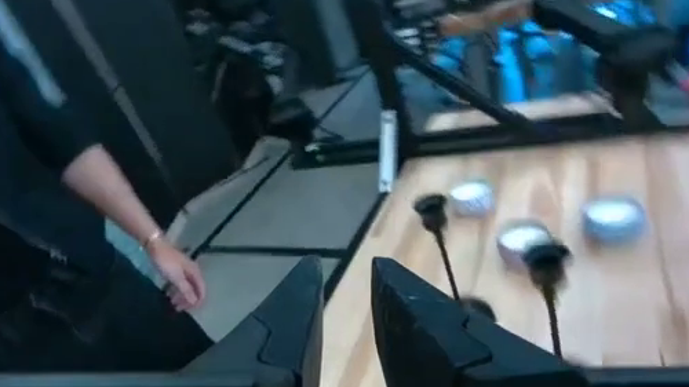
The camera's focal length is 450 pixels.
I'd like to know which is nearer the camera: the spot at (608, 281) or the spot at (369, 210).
The spot at (608, 281)
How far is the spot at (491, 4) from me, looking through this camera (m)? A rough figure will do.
1.70 m
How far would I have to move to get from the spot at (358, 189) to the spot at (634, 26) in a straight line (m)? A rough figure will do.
0.50 m
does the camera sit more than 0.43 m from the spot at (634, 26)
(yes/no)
Yes
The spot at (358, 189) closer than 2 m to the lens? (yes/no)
Yes
